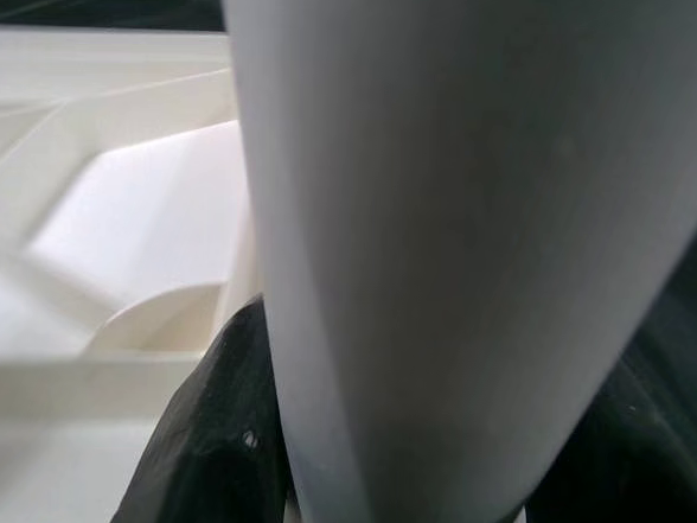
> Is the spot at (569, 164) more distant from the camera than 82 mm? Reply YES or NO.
NO
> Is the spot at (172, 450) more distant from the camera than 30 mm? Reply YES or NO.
YES
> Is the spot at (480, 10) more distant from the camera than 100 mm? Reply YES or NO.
NO
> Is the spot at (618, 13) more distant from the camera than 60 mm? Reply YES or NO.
NO
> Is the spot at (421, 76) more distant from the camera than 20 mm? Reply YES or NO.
YES
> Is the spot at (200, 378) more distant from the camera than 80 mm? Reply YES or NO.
NO
